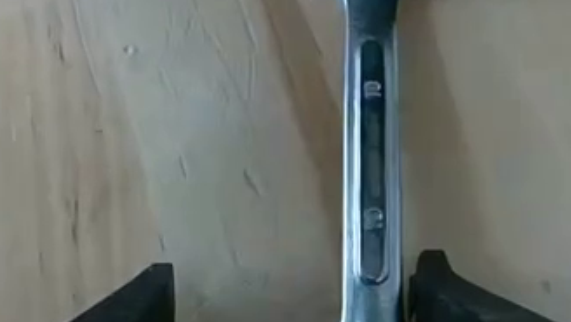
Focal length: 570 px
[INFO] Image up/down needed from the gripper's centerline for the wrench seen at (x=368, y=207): up
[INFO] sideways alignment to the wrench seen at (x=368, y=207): right: 1 centimetre
